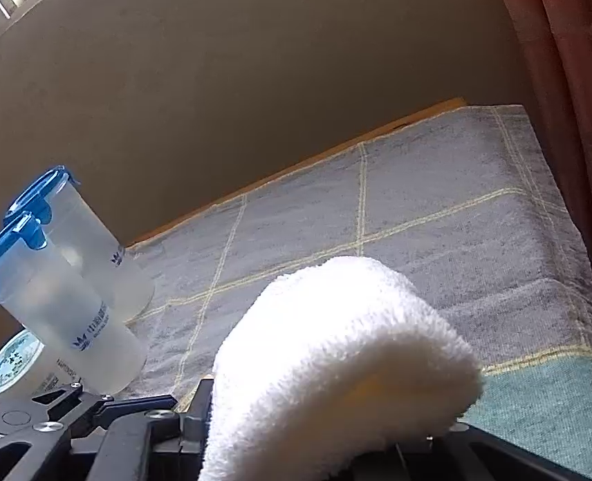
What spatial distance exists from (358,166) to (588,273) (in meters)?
0.264

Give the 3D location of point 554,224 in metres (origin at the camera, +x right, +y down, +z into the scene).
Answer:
(0.189, -0.014, 0.344)

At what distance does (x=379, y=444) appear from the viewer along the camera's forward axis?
81 millimetres

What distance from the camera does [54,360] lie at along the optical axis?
1.476 ft

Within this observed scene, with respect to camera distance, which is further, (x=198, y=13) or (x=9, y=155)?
(x=9, y=155)

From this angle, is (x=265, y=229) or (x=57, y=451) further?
(x=265, y=229)

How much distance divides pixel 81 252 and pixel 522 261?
383 millimetres

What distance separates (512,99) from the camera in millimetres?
720

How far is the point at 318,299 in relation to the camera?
91 millimetres

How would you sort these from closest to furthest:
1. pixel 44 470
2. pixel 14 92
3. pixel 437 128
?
1. pixel 44 470
2. pixel 437 128
3. pixel 14 92

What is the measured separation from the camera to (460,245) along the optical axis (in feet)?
1.152

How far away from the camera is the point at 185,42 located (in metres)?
0.722

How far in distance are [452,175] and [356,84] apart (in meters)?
0.368

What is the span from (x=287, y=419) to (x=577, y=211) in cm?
75.6

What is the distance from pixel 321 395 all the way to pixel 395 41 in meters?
0.707

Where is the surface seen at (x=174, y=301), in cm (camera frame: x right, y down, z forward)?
(-11.8, 5.9, 49.1)

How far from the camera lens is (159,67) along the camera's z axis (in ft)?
2.444

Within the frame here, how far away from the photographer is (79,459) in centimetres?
8.0

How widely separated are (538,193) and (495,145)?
0.242 ft

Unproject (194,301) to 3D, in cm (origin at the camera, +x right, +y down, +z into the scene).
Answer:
(-9.4, 5.7, 47.3)

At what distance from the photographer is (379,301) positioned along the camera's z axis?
0.280ft

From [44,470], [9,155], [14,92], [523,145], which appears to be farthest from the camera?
[9,155]

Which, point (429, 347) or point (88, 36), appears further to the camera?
point (88, 36)
